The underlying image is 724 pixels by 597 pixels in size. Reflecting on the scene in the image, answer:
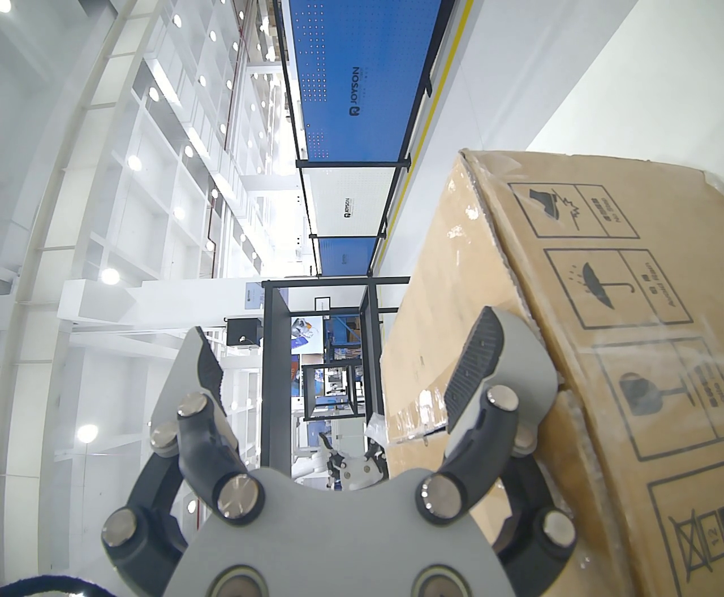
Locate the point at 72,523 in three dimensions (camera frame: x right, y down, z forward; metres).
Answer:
(-2.873, 2.264, 2.516)

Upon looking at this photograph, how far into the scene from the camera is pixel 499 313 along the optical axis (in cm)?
8.8

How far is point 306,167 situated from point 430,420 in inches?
96.62

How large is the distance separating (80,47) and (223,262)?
3442 mm

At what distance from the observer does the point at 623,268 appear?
0.090m

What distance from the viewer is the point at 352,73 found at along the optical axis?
175.6 cm

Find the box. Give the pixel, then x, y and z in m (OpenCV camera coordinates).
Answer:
(453,294), at (0.048, -0.002, 0.132)

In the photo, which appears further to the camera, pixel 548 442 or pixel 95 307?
pixel 95 307

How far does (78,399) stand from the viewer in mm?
2781

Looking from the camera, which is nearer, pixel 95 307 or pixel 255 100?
pixel 95 307

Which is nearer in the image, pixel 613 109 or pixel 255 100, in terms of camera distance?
pixel 613 109

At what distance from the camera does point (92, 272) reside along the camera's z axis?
9.803ft

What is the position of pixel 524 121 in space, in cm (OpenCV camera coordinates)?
(72.6, -76.4, 108.6)

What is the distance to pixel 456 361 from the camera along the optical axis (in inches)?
5.26

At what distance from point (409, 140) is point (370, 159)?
1.187 ft

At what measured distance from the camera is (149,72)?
12.096 feet

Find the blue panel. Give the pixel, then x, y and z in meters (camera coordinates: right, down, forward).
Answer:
[363,96], at (0.071, -1.473, 1.888)

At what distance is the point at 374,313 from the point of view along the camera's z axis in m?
0.838

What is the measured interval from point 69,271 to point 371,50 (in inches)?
128.85
